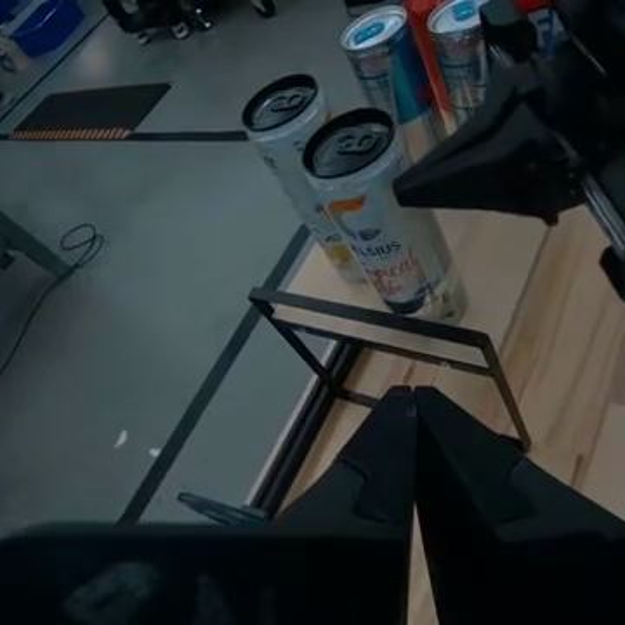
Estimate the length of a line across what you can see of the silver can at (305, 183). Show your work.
True size ≈ 13.3 cm
Endpoints: (275, 81), (328, 259)
Size in the image = √((328 − 275)² + (259 − 81)²) = 186 px
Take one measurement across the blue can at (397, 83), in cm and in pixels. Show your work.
True size ≈ 4.8 cm
Endpoints: (366, 98), (424, 71)
Size in the image = √((424 − 366)² + (98 − 71)²) = 64 px
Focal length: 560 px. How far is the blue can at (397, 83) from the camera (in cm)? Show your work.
Depth = focal length × true size ÷ size in the image = 560 × 4.8 ÷ 64 = 42.0 cm
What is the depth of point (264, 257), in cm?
208.2
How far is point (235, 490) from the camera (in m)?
1.556
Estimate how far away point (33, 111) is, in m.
3.954
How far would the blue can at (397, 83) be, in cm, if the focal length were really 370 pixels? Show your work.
Depth = focal length × true size ÷ size in the image = 370 × 4.8 ÷ 64 = 27.8 cm
